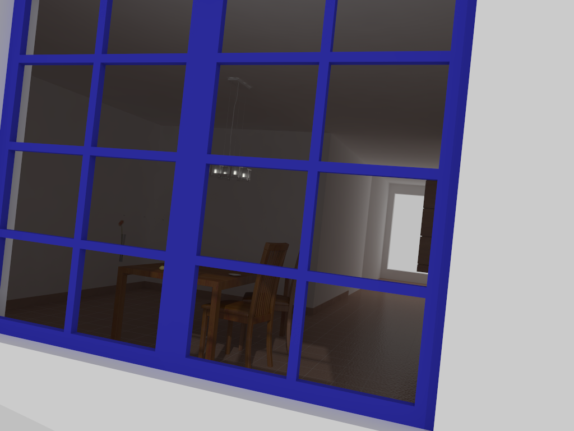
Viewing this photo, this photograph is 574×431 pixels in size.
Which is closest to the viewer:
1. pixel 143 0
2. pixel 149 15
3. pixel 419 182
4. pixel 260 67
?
pixel 143 0

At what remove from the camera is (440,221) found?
1.40 m

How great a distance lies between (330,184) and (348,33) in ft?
12.7

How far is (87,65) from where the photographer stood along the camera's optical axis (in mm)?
4674

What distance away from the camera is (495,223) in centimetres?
128

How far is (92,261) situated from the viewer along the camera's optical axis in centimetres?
648

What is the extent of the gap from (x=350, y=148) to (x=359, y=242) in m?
2.35

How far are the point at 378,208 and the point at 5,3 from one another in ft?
33.5

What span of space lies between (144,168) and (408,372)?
189 inches

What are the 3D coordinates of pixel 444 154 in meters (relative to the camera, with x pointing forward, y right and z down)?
(1.40, 0.45, -0.17)

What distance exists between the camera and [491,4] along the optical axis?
1.30 m

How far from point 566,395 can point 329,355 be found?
3699 mm

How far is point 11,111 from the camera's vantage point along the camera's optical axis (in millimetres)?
1914

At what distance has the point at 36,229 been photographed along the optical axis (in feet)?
18.2

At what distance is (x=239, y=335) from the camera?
17.1ft

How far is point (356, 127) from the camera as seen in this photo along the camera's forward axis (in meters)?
6.25

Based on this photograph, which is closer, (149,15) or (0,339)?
(0,339)

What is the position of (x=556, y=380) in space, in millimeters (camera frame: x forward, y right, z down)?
(1217, 661, 404)

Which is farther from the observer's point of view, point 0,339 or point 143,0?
point 143,0

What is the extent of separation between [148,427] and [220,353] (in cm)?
296

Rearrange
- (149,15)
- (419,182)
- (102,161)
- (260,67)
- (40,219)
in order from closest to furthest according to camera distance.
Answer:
(149,15) < (260,67) < (40,219) < (102,161) < (419,182)

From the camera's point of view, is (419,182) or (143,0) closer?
(143,0)

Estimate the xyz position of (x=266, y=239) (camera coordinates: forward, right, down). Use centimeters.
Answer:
(702, -29, 34)
